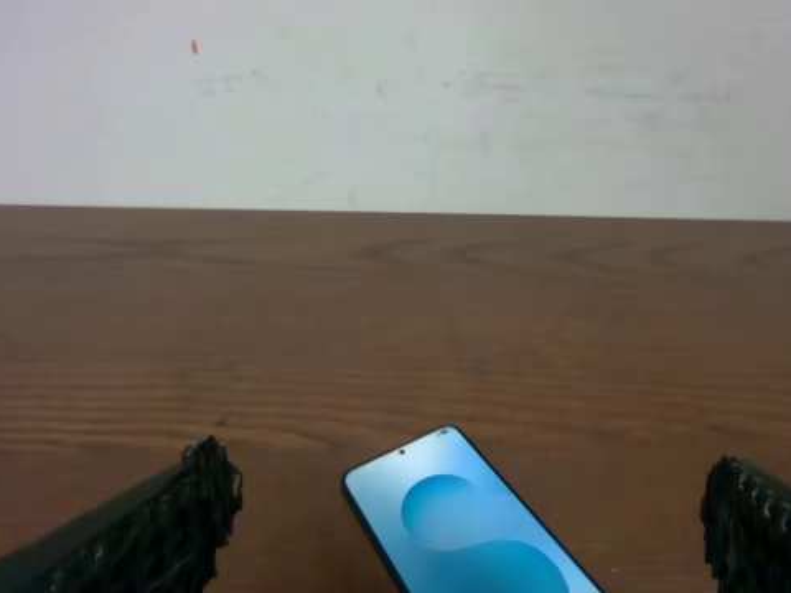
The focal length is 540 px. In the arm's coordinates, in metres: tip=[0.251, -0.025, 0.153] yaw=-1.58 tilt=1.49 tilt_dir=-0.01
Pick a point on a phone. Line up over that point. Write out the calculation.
Phone: pixel (460, 537)
Going straight down, the gripper lands: below the picture
Gap right in the picture ≈ 0.005 m
Gap up in the picture ≈ 0.100 m
Picture right, in the arm's axes = (cos(yaw), sin(yaw)) = (cos(-1.58), sin(-1.58)) = (-0.009, -1.000)
Picture up, in the arm's axes = (-sin(yaw), cos(yaw)) = (1.000, -0.009)
Move = gap right × picture right + gap up × picture up = 0.005 × (-0.009, -1.000) + 0.100 × (1.000, -0.009) = (0.100, -0.006) m
Goal = tip + move = (0.251, -0.025) + (0.100, -0.006) = (0.351, -0.031) m
Length of the move = √(0.100² + (-0.006)²) = 0.100 m
Lined up before moving (within 0.02 m)? 0.100 ≥ 0.02, so no
